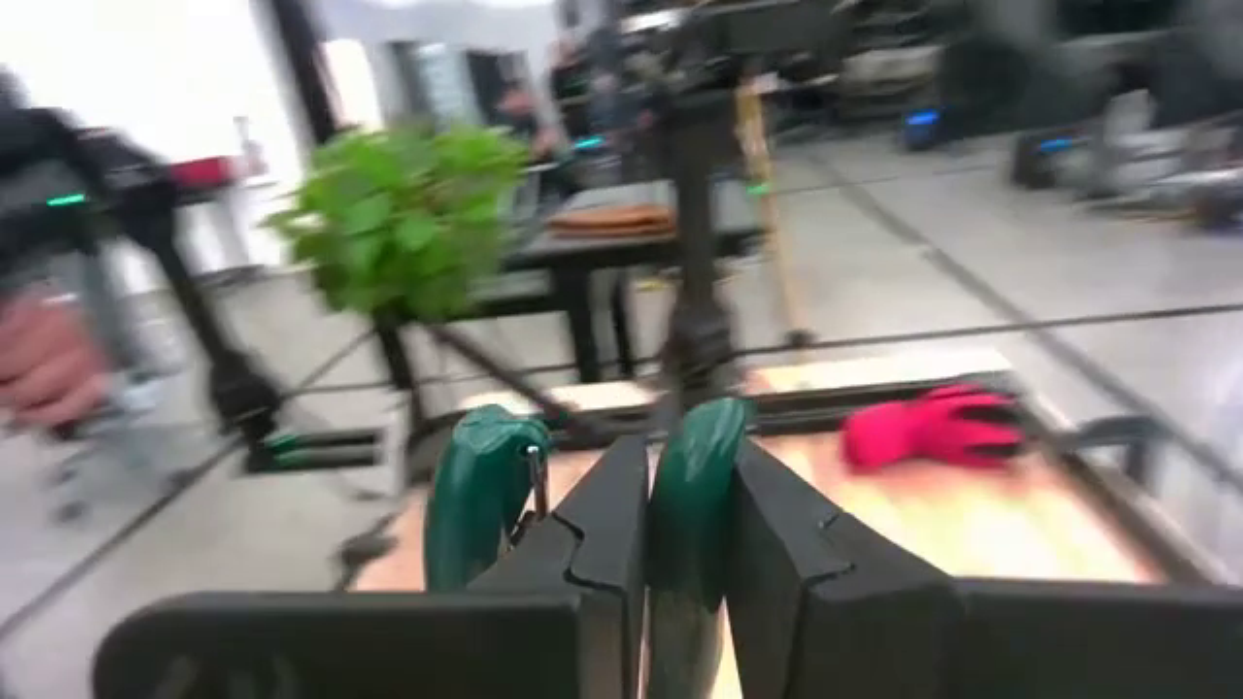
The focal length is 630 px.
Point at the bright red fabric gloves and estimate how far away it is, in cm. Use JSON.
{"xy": [933, 428], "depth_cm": 65.9}
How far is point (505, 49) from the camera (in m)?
5.211
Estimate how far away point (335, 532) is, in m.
2.159
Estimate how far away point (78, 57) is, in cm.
449.6
